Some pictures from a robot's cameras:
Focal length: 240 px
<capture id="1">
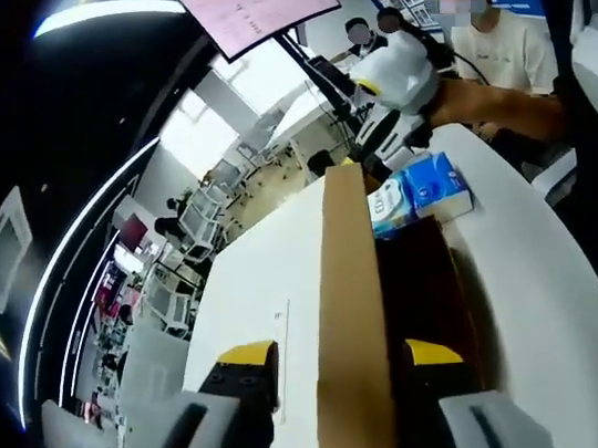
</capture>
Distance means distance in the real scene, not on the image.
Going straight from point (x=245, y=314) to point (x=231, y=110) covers 4.59 m.
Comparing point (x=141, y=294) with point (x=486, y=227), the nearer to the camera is point (x=486, y=227).
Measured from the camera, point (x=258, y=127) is 4.19 m away.
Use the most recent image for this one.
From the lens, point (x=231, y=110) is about 4.24 m away.
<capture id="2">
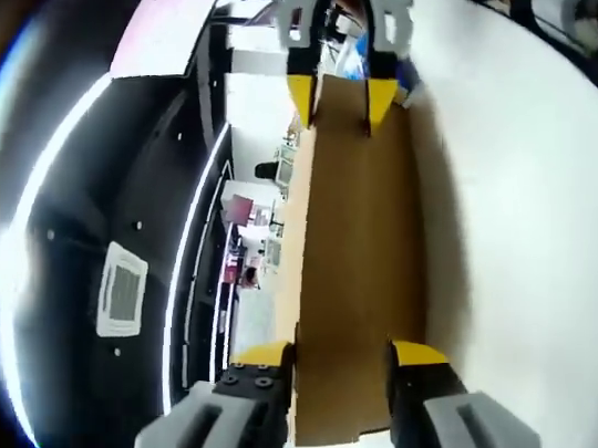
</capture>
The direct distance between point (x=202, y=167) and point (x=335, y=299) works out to 4.94 m.
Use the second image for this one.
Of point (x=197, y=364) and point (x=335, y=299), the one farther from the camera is point (x=197, y=364).
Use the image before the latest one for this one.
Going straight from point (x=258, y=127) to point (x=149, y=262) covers 3.03 m.
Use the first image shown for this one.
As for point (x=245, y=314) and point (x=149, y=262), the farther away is point (x=149, y=262).
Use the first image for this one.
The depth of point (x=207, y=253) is 2.92 m.
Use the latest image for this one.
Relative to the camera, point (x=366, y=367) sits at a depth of 0.12 m.
